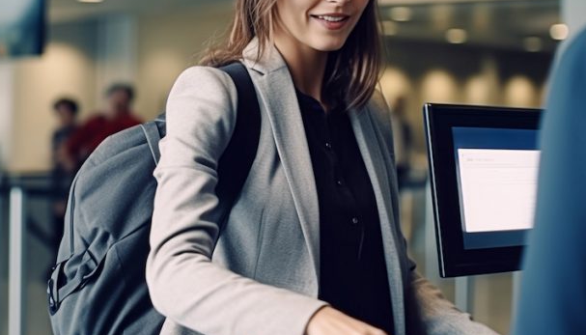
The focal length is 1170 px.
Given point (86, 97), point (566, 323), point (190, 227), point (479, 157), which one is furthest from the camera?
point (86, 97)

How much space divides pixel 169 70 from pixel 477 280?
20.7 ft

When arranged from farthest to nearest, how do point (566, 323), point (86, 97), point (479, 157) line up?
point (86, 97)
point (479, 157)
point (566, 323)

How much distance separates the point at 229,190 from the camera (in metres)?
1.59

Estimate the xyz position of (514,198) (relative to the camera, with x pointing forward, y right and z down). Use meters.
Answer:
(1.73, 0.33, 0.05)

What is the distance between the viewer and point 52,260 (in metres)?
8.66

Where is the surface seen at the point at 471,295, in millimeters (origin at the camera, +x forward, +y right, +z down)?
(5822, 891, 642)

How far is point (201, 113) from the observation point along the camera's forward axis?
154 centimetres

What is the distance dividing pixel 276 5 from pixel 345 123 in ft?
0.71

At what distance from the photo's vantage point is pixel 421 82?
18.4 m

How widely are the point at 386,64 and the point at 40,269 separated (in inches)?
366

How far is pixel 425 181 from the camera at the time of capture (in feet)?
28.7

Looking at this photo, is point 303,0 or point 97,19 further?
point 97,19

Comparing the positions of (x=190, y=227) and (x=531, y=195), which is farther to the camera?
(x=531, y=195)

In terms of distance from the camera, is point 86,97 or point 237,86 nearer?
point 237,86

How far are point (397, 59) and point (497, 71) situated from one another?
3.27 m

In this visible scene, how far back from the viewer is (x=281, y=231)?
62.7 inches

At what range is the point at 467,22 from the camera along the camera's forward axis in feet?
51.8

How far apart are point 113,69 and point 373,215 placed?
44.3 ft

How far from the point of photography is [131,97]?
31.1 ft

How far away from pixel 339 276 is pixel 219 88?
32 centimetres

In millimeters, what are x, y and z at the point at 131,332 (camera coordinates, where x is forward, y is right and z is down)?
(1716, -232, 238)

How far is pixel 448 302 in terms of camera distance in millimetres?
1793
